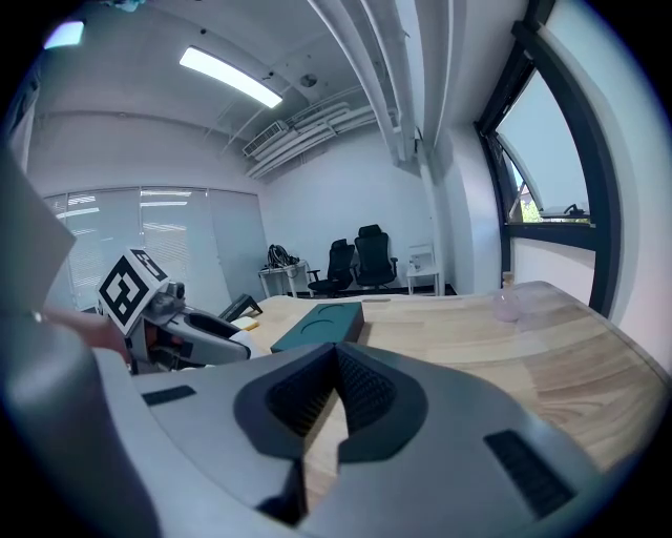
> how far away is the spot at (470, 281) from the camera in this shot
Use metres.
1.18 m
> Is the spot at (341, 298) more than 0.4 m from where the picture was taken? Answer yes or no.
yes
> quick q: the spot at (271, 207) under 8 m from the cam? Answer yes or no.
yes
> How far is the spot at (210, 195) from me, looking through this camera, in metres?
2.19 m
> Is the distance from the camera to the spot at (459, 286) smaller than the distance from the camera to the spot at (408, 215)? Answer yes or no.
yes
